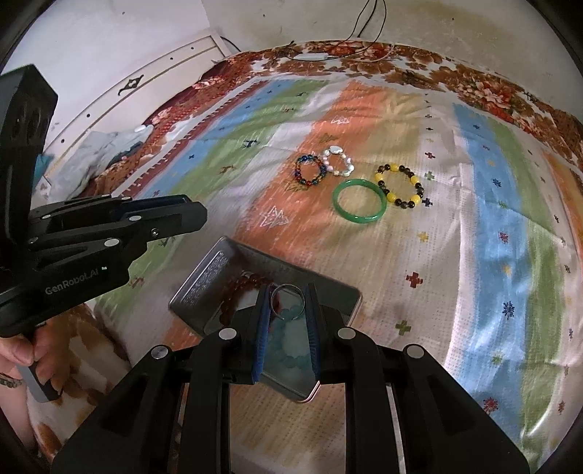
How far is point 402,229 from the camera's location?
0.825 ft

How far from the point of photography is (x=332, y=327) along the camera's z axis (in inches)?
3.30

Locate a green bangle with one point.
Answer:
(359,201)

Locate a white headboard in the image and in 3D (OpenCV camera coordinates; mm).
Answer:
(146, 84), at (-644, -688, 660)

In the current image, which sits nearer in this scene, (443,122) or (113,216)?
(113,216)

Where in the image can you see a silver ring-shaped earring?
(288, 297)

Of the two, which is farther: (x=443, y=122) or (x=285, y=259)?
(x=443, y=122)

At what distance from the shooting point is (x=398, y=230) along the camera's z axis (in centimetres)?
25.2

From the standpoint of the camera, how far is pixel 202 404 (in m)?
0.045

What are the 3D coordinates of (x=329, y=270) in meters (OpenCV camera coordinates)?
(0.042, 0.034, 0.239)

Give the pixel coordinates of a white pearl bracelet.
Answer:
(339, 162)

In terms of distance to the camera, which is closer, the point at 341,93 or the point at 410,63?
the point at 341,93

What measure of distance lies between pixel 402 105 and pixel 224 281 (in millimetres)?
543

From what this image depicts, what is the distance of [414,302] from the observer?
0.201 meters

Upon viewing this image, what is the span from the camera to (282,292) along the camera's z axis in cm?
23.3

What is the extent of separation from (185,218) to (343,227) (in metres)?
0.194

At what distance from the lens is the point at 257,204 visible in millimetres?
315

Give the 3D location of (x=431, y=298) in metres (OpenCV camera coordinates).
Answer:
(0.148, 0.063, 0.196)

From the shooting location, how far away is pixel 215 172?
383 mm

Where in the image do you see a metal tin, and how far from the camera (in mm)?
(204,288), 204 mm

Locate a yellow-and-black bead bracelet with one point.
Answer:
[401, 188]

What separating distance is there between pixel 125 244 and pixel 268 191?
262 mm

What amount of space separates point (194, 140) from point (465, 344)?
64.0 cm
